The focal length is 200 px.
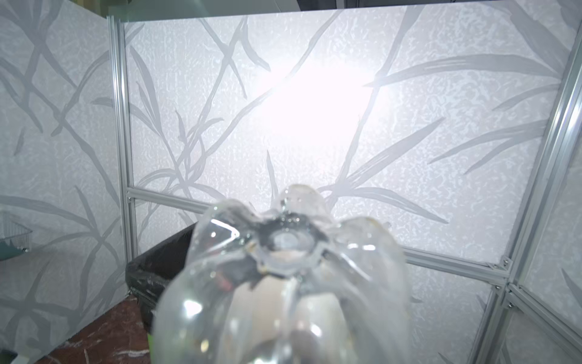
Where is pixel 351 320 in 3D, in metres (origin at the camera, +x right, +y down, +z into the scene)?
(0.033, 0.062, 0.099)

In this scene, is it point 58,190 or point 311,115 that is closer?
point 311,115

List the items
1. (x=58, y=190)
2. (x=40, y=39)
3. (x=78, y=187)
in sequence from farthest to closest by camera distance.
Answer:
(x=78, y=187) → (x=58, y=190) → (x=40, y=39)

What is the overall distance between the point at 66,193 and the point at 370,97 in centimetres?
93.4

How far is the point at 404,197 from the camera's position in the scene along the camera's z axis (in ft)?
1.781

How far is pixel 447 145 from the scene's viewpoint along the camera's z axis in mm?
493

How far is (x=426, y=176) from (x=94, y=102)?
1.019 meters

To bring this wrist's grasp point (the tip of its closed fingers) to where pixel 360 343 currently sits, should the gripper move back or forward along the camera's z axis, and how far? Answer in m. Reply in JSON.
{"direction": "back", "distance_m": 0.032}

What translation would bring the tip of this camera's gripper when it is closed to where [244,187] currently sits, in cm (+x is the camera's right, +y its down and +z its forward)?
(-12.8, -3.8, 58.1)

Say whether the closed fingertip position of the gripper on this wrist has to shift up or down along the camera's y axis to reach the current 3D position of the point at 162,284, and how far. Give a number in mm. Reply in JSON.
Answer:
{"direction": "down", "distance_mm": 111}

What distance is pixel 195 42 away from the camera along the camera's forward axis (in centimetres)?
63.0

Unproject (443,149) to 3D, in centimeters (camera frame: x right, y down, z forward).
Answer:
(38.9, -7.7, 49.8)

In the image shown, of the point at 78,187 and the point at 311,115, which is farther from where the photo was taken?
the point at 78,187

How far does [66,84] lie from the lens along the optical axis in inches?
23.56

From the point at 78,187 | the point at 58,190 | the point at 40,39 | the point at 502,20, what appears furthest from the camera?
the point at 78,187

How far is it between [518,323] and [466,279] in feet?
0.357

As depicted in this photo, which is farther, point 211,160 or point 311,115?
point 211,160

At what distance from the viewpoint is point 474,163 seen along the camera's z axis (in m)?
0.483

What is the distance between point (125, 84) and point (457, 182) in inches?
41.92

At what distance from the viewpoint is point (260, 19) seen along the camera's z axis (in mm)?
563

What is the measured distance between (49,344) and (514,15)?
4.830ft

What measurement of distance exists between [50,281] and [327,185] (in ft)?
2.916

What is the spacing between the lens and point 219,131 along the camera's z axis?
26.20 inches

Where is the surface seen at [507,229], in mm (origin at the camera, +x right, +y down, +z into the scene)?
(533, 101, 485)

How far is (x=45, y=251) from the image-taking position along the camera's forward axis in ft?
1.991

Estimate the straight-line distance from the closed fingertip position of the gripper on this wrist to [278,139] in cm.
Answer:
54.8

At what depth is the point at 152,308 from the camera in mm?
372
